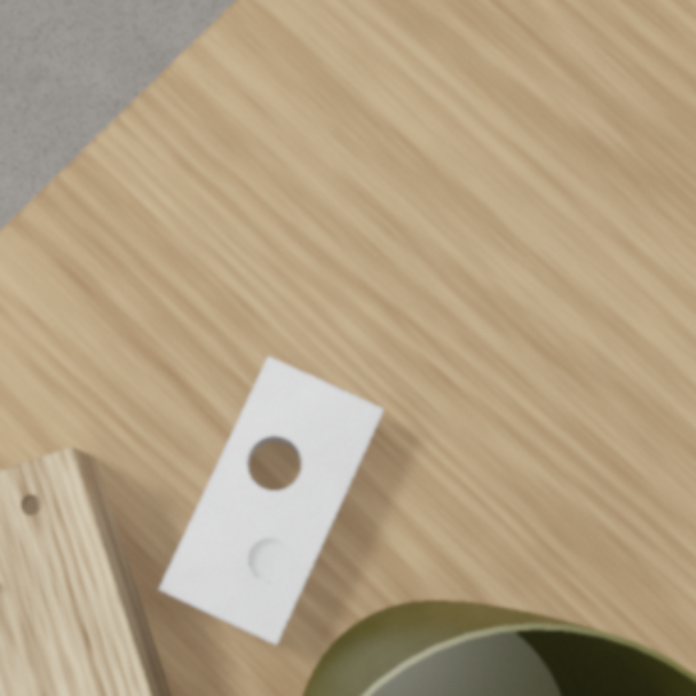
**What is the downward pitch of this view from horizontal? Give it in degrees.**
80

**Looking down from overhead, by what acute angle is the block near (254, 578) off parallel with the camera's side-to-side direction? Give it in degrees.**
66

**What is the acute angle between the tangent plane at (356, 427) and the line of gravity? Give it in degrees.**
90

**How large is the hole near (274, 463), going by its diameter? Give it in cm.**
1.8

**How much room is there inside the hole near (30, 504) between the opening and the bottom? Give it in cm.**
0.6

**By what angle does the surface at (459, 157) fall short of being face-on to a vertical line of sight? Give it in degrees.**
0

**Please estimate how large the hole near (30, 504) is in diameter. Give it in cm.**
0.6

